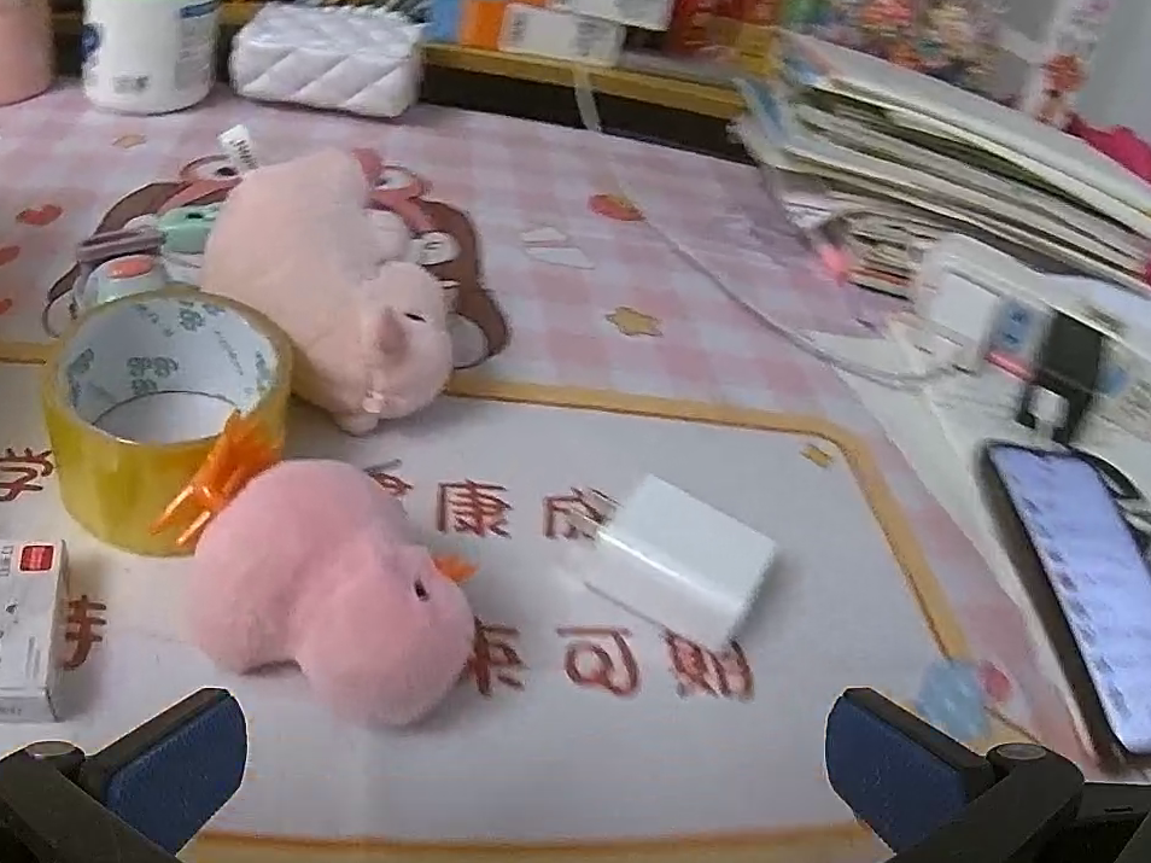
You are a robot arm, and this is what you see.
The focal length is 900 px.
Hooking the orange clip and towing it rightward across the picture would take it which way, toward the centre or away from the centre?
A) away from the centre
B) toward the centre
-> B
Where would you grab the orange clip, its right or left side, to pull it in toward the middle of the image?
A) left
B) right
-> B
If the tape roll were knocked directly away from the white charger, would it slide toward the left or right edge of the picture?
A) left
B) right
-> A
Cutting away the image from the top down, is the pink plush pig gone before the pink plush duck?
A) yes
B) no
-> A
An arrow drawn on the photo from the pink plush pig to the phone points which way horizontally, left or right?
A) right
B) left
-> A
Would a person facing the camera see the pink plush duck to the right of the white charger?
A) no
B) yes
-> B
